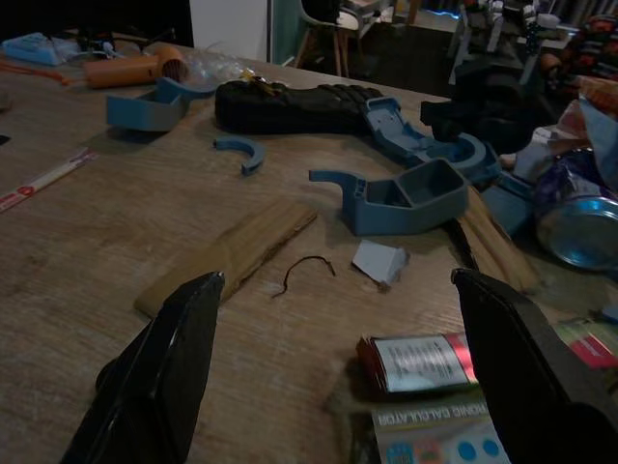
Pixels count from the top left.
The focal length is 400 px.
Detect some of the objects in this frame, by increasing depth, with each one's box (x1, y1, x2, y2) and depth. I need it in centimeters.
white paper piece: [375, 335, 468, 392]; 20.0 cm
wooden plank: [135, 198, 317, 317]; 28.5 cm
white paper piece: [352, 240, 408, 285]; 29.7 cm
wooden plank: [460, 187, 540, 292]; 30.1 cm
blue plastic holder: [482, 172, 534, 236]; 35.0 cm
blue plastic holder: [309, 159, 467, 236]; 35.1 cm
blue plastic holder: [364, 97, 500, 183]; 37.3 cm
blue plastic holder: [213, 136, 266, 177]; 40.0 cm
blue plastic holder: [107, 77, 217, 131]; 40.8 cm
black pouch: [215, 81, 382, 134]; 42.6 cm
orange cylinder: [84, 45, 188, 88]; 50.6 cm

